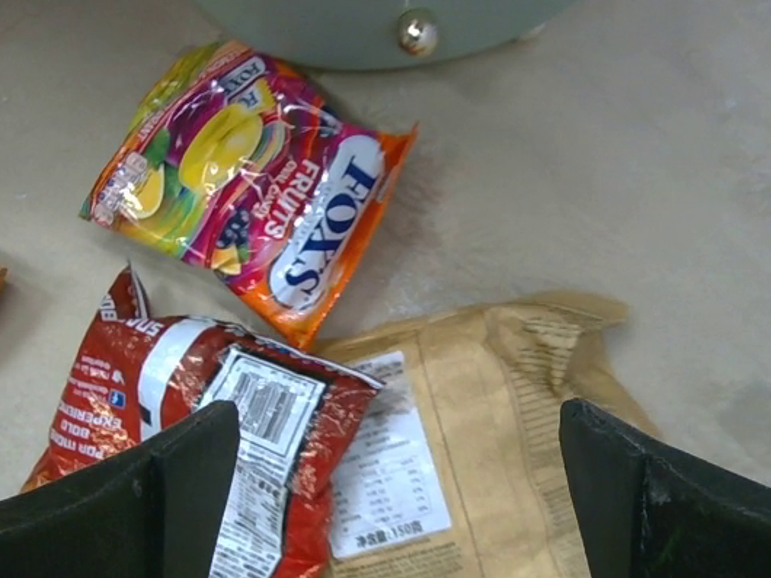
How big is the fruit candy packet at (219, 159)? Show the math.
Physical size ~ 14.3 cm
Edge pixels: (137, 112), (365, 244)
Size in pixels = sqrt((365 - 137)**2 + (244 - 112)**2) = 263 px
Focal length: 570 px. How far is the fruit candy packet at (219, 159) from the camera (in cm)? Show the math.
Depth = focal length * physical size / size in pixels = 570 * 14.3 / 263 = 31.0 cm
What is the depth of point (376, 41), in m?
0.301
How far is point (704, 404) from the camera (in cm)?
33.1
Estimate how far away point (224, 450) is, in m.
0.138
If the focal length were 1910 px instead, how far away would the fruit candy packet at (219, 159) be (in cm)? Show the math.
Depth = focal length * physical size / size in pixels = 1910 * 14.3 / 263 = 103.9 cm
